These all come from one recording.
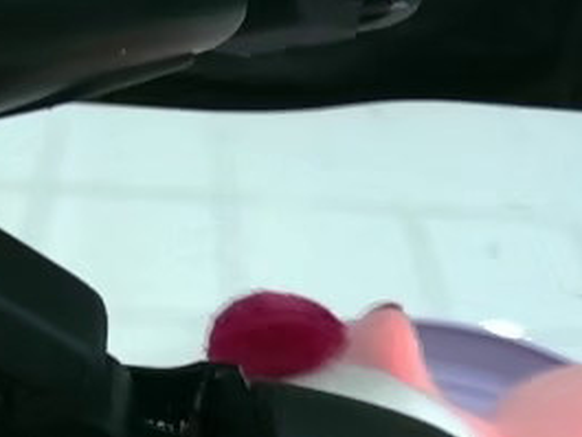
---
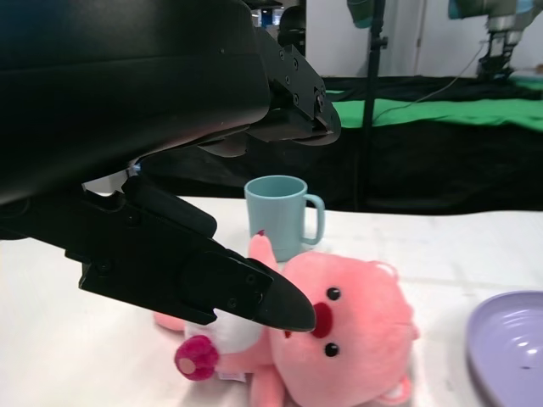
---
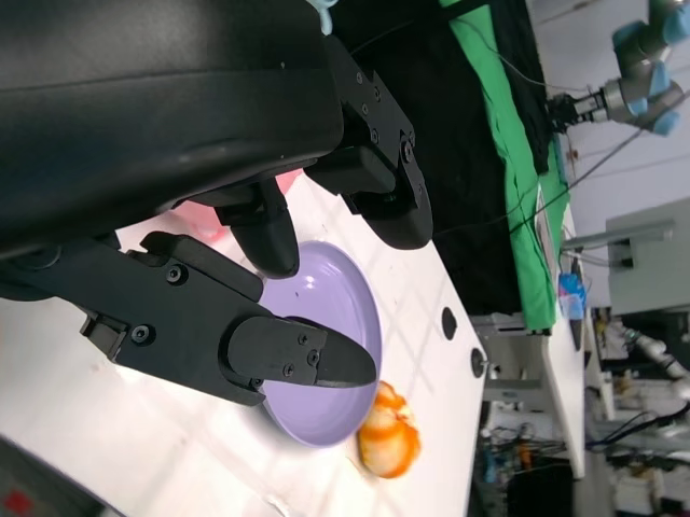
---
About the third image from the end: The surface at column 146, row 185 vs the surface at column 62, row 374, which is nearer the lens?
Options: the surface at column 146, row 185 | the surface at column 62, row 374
the surface at column 62, row 374

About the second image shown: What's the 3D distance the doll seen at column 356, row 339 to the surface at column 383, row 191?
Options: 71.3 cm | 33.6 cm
71.3 cm

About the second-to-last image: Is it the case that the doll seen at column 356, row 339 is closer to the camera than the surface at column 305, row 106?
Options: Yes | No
No

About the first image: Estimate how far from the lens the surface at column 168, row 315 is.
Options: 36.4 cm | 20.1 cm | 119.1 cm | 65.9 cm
36.4 cm

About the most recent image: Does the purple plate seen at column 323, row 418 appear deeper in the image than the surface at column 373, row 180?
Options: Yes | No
Yes

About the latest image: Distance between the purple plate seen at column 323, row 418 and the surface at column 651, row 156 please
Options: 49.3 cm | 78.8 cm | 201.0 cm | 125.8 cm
201.0 cm

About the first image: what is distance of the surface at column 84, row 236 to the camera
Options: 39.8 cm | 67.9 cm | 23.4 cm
39.8 cm

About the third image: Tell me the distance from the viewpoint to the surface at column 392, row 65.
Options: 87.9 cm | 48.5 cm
87.9 cm

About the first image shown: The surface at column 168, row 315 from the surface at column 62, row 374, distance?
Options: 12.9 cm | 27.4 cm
27.4 cm

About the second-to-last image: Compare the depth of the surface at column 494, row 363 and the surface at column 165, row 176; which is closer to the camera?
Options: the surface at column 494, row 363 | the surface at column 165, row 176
the surface at column 494, row 363

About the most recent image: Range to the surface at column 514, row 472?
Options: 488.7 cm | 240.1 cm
240.1 cm

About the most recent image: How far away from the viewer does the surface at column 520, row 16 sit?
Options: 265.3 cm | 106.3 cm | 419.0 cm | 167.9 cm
106.3 cm

